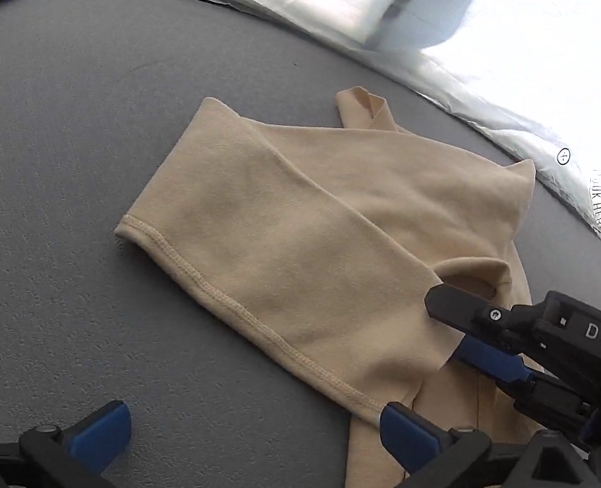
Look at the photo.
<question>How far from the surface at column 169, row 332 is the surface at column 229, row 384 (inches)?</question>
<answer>About 1.4 in apart.</answer>
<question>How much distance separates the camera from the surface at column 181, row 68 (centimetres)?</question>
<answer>About 26.8 cm from the camera.</answer>
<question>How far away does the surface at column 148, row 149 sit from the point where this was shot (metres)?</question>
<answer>0.213 m from the camera.</answer>
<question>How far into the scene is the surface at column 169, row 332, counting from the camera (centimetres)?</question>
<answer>Estimated at 16.3 cm.</answer>
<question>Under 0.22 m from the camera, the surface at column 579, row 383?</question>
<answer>Yes.</answer>
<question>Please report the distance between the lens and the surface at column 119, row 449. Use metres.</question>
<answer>It's about 0.111 m away.</answer>
